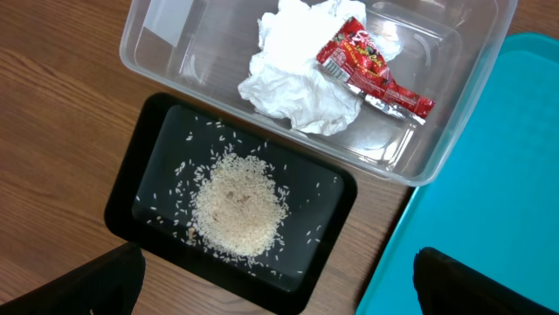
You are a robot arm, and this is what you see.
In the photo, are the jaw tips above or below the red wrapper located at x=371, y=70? below
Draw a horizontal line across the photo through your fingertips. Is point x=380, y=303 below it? yes
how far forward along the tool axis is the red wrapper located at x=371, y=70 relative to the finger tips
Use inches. ~9.9 inches
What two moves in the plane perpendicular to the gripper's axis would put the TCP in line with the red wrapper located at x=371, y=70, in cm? 10.0 centimetres right, 2.2 centimetres up
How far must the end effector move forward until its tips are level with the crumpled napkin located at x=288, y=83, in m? ~0.268 metres
